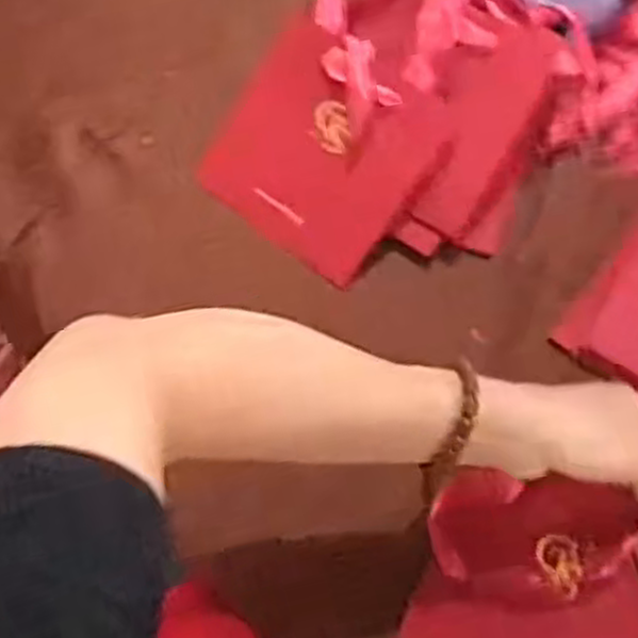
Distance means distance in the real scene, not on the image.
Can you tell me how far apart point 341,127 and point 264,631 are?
0.334 meters

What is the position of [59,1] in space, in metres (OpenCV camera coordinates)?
(-0.228, -0.278, 0.716)

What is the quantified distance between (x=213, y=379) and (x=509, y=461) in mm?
163

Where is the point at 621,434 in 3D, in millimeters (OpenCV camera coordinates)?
(151, 57, 430)

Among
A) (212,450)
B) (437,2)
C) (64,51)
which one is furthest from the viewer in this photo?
(64,51)

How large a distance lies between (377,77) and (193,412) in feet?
1.010

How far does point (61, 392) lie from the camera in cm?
32.4

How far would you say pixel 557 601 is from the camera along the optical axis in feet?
1.537

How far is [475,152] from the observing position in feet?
1.881

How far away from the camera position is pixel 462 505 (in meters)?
0.490

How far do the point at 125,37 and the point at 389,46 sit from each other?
29.5 cm

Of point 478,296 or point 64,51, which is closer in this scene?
point 478,296

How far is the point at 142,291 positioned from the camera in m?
0.589

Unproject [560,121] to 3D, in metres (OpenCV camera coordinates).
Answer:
(0.171, -0.140, 0.602)

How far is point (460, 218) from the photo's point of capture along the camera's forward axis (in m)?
0.584

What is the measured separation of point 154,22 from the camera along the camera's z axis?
0.748m

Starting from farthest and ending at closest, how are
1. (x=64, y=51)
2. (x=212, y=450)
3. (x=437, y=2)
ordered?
(x=64, y=51) → (x=437, y=2) → (x=212, y=450)

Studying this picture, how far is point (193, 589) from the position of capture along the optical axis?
0.522m

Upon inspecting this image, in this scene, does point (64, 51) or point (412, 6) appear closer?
point (412, 6)

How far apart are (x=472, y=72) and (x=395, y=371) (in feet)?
0.844

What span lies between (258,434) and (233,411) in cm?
1.6

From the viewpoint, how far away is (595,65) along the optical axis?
603 mm

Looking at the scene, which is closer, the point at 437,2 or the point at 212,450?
the point at 212,450
